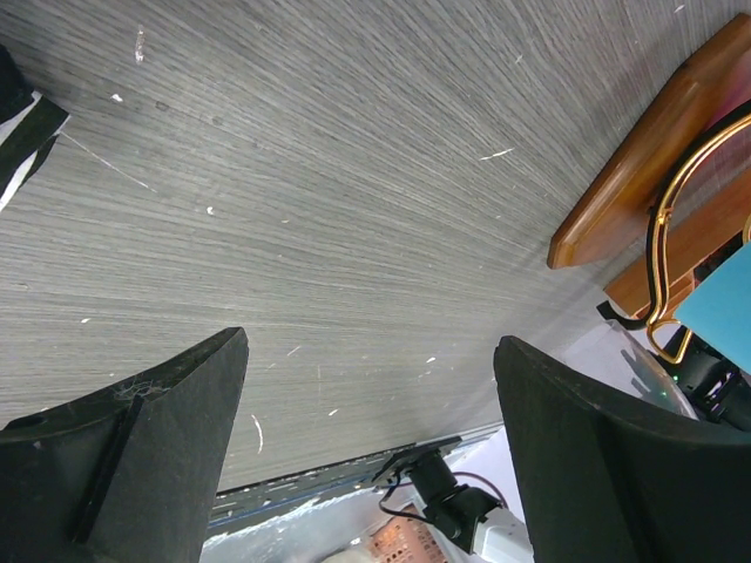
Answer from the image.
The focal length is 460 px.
Along the gripper's pointing direction, would the black-and-white striped cloth near (32,122) lie beyond a 10 millimeters advance? Write 1 for yes and 0 for no. -> 1
Which way is the black-and-white striped cloth near (32,122) from the gripper, left or right? -> left
